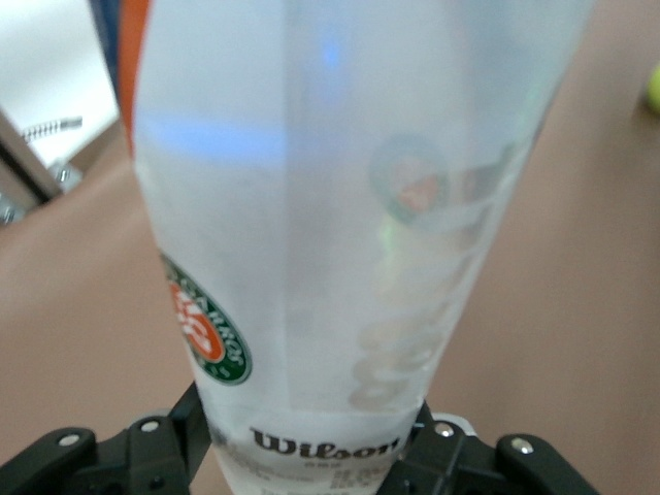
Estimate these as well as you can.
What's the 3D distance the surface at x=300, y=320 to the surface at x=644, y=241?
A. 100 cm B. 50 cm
B
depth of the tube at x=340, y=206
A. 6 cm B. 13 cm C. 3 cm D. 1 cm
A
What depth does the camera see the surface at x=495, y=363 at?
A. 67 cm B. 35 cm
B
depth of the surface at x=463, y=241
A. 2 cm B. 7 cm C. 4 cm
B
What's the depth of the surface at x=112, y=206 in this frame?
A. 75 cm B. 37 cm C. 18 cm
B
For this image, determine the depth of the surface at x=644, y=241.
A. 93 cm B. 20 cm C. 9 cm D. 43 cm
D
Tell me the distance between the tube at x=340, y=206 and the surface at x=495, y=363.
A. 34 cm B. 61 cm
A
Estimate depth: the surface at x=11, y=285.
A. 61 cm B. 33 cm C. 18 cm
B
